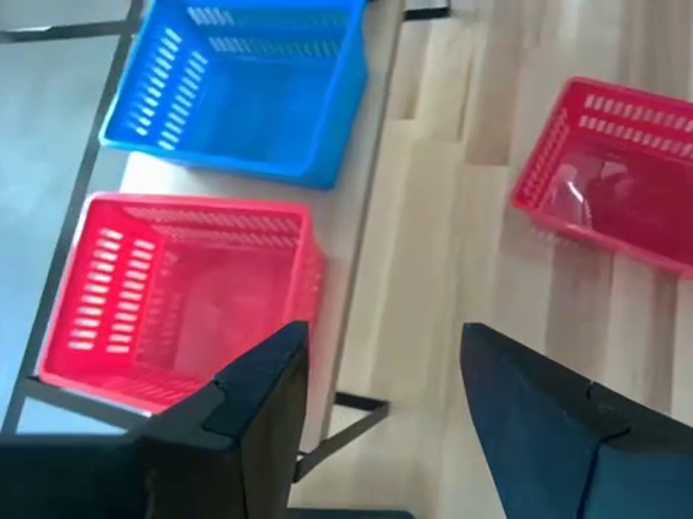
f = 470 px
Would the gripper still be short of the red basket seen at (195, 268) after advancing 10 centimetres in the direction it points?
A) Yes
B) No
A
With respect to the gripper, is the red basket seen at (195, 268) located on the left or on the right?
A) left
B) right
A
Operator check: the blue basket seen at (240, 92) left or right of TCP?
A) left
B) right
A
